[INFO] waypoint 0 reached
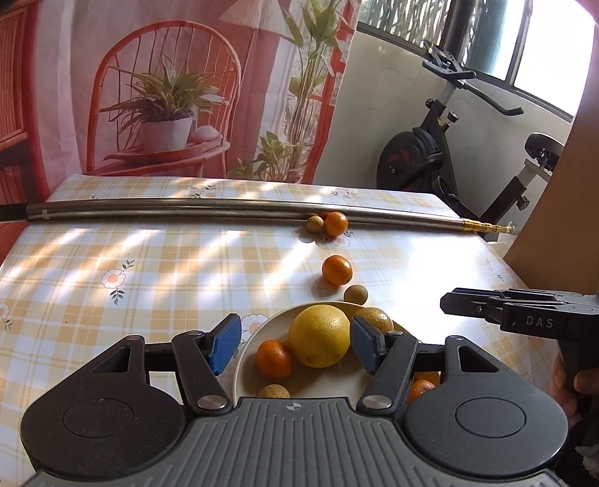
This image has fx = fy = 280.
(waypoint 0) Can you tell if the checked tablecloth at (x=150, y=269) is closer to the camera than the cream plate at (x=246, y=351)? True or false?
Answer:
false
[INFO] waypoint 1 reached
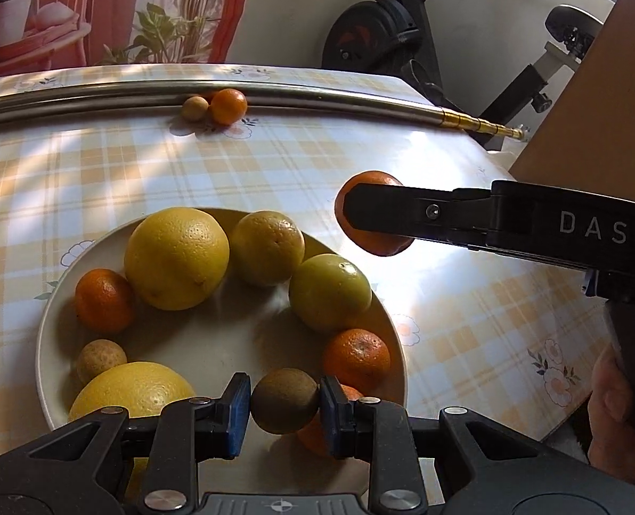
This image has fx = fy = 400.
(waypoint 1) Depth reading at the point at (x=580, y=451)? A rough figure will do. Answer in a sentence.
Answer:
The point at (x=580, y=451) is at a depth of 242 mm.
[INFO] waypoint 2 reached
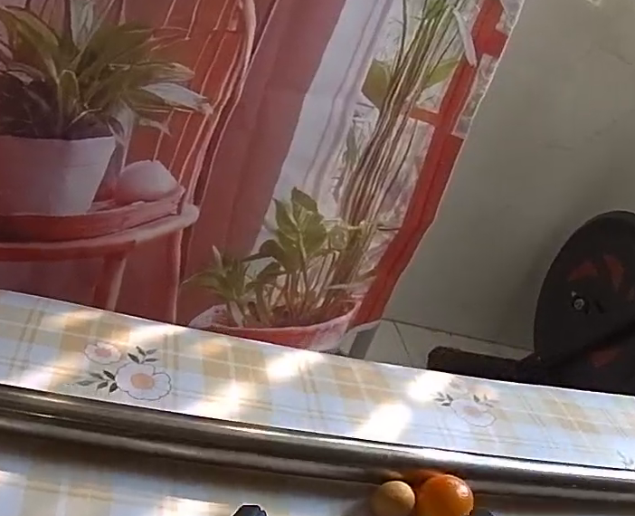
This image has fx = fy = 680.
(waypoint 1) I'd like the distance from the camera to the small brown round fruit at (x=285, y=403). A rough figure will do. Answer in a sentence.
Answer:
The depth of the small brown round fruit at (x=285, y=403) is 125 mm.
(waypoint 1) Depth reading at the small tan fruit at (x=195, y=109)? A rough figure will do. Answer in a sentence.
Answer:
The distance between the lens and the small tan fruit at (x=195, y=109) is 342 mm.
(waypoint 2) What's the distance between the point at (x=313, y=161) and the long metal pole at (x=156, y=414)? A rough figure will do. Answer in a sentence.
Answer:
Going straight from the point at (x=313, y=161) to the long metal pole at (x=156, y=414) covers 564 mm.
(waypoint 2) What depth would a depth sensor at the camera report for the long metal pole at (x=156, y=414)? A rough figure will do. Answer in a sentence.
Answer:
Relative to the camera, the long metal pole at (x=156, y=414) sits at a depth of 363 mm.
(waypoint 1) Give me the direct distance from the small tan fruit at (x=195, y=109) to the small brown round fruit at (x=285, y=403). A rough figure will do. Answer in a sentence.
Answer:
The vector from the small tan fruit at (x=195, y=109) to the small brown round fruit at (x=285, y=403) has a length of 304 mm.
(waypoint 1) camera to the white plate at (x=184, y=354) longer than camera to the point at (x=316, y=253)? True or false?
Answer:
false
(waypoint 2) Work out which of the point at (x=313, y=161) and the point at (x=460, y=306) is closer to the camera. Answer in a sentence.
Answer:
Of the point at (x=313, y=161) and the point at (x=460, y=306), the camera is closer to the point at (x=313, y=161).
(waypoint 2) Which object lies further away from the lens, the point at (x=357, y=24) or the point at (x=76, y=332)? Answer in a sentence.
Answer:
Between the point at (x=357, y=24) and the point at (x=76, y=332), the greater distance from the camera belongs to the point at (x=357, y=24).
